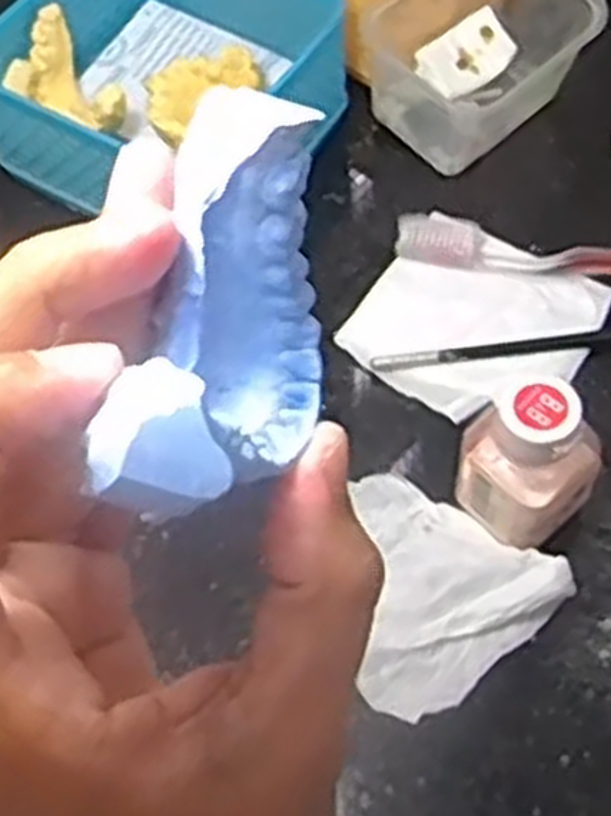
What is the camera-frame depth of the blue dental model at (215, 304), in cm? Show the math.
Opposite edges: (296, 102), (163, 520)
Real size parallel to the image plane ~ 6.9 cm
Apparent size = sqrt((296 - 163)**2 + (520 - 102)**2) = 439 px
Focal length ~ 1140 px
Distance from the camera = focal length * real size / apparent size = 1140 * 6.9 / 439 = 17.9 cm
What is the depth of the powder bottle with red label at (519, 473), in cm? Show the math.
Opposite edges: (466, 512), (580, 397)
Real size parallel to the image plane ~ 6.0 cm
Apparent size = sqrt((580 - 466)**2 + (512 - 397)**2) = 162 px
Distance from the camera = focal length * real size / apparent size = 1140 * 6.0 / 162 = 42.2 cm
